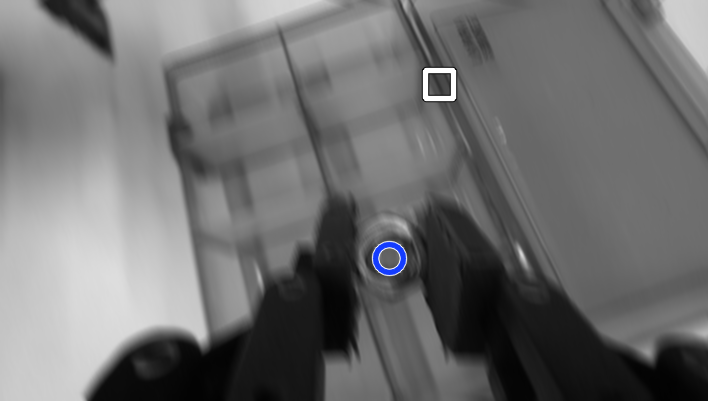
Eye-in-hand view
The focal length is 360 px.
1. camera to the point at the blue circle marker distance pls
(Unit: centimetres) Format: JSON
{"answer_cm": 9.1}
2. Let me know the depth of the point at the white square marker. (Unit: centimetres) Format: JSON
{"answer_cm": 17.9}
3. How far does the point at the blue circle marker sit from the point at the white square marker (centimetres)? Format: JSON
{"answer_cm": 11.8}
